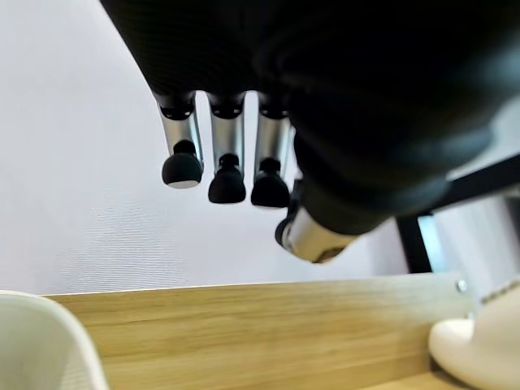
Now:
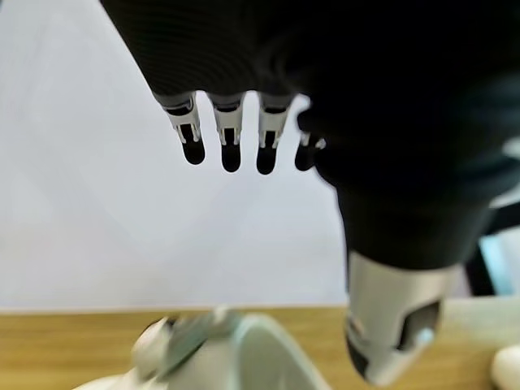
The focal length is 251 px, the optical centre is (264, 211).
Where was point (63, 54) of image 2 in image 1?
out of view
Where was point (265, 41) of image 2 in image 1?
on the gripper
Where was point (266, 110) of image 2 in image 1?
on the gripper
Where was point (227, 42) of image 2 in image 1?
on the gripper
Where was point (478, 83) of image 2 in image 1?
on the gripper
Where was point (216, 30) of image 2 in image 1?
on the gripper
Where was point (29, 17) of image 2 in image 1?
out of view
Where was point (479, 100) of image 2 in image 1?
on the gripper
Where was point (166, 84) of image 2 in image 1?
on the gripper
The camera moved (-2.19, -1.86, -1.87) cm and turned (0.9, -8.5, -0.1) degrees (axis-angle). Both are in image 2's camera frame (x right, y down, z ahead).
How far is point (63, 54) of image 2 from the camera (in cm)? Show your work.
Match in image 1: out of view, so can't triangulate
Depth ≈ 32.4 cm
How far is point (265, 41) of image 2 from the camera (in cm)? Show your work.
Match in image 1: it moves with the camera, so can't triangulate
Depth ≈ 5.4 cm
